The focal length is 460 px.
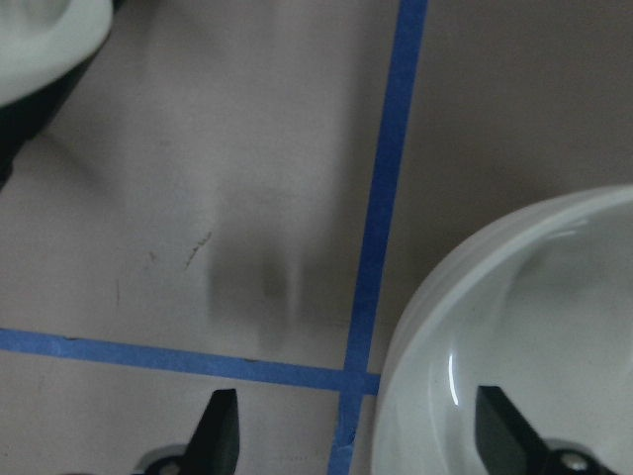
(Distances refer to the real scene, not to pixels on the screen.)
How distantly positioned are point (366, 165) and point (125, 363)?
128 millimetres

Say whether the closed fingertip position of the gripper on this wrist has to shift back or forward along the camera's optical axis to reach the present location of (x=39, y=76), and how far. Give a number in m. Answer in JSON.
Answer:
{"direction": "back", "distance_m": 0.033}

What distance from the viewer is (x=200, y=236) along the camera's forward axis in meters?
0.180

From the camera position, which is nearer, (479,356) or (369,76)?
(369,76)

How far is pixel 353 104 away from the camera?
0.556 ft

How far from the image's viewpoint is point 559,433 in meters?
0.200

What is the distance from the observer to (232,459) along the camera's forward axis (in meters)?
0.141

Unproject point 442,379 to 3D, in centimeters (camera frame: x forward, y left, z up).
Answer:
(19.1, -5.1, -5.8)

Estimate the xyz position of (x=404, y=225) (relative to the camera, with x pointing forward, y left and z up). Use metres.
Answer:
(0.180, -0.033, 0.006)

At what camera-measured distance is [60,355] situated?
191 mm

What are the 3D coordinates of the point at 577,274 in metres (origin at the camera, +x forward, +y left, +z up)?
(0.186, -0.105, -0.014)

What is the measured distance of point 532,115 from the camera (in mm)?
172

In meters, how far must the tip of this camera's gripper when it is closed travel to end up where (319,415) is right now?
0.045

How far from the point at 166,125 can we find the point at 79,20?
0.048m

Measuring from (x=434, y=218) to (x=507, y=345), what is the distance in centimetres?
6.4

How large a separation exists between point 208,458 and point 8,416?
13.7 centimetres

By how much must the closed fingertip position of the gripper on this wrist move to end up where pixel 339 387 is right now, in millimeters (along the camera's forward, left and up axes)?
(36, 4, -6)

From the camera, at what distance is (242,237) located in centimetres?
18.1

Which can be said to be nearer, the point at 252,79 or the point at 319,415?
the point at 252,79

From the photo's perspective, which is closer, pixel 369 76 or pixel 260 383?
pixel 369 76

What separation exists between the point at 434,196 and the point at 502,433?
3.45 inches

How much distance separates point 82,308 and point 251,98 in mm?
108

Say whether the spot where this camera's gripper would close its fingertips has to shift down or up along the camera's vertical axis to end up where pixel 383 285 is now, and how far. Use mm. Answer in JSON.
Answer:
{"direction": "up", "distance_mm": 39}

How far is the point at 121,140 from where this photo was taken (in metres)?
0.171

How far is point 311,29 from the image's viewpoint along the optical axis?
0.535ft
